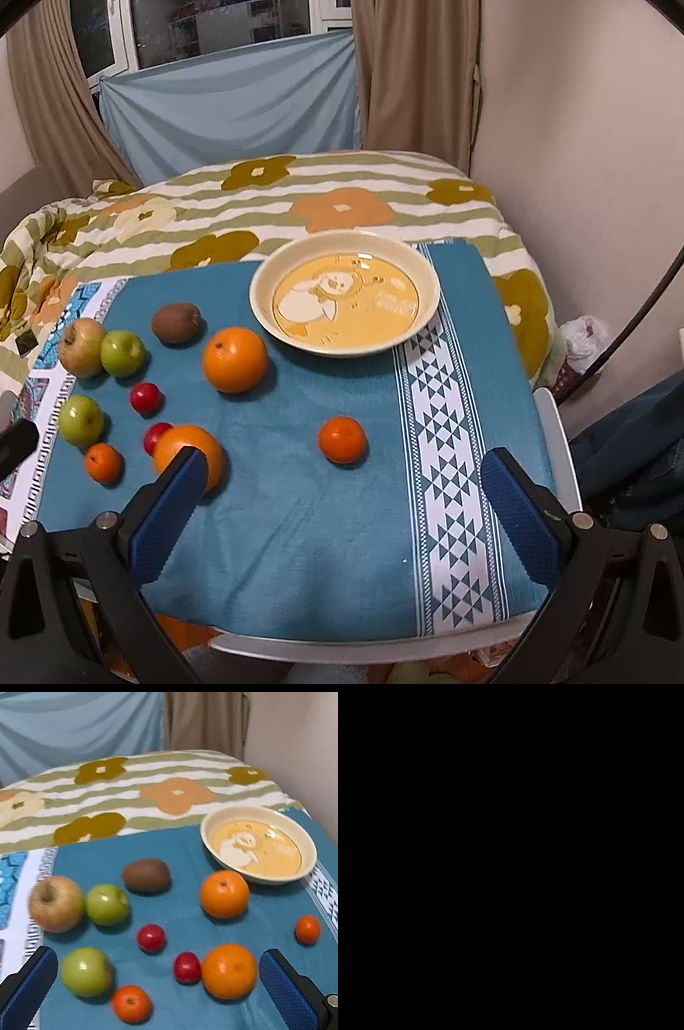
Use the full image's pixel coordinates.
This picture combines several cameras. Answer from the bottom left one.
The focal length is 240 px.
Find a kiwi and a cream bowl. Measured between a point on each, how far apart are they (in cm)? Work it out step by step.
Kiwi: pixel (145, 875), depth ≈ 31.5 cm
Cream bowl: pixel (308, 845), depth ≈ 35.2 cm
Difference across the image ≈ 28.0 cm
Depth difference = 35.2 - 31.5 = 3.7 cm
Total distance = sqrt(difference across the image^2 + depth difference^2) = sqrt(28.0^2 + 3.7^2) = 28.2 cm
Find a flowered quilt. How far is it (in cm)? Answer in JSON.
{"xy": [83, 806], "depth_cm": 87.7}
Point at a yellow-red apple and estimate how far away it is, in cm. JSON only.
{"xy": [56, 903], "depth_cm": 25.6}
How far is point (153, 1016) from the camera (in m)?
0.219
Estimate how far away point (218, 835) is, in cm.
40.5
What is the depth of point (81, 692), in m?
1.074
